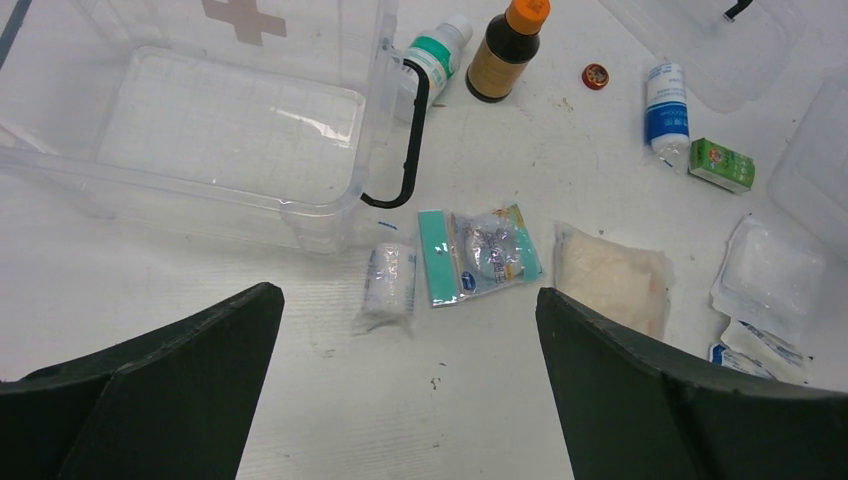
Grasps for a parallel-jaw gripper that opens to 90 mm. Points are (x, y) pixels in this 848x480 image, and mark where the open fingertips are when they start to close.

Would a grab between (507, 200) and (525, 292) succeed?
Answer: Yes

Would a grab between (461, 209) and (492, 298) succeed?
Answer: Yes

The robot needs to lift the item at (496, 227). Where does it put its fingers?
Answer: [[478, 309], [482, 206]]

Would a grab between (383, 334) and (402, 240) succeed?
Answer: Yes

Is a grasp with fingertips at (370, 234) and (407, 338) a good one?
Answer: No

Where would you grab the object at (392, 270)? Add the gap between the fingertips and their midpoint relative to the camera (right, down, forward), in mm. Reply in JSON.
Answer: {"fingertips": [[385, 335], [391, 236]], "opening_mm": 78, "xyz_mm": [-25, 30, 336]}

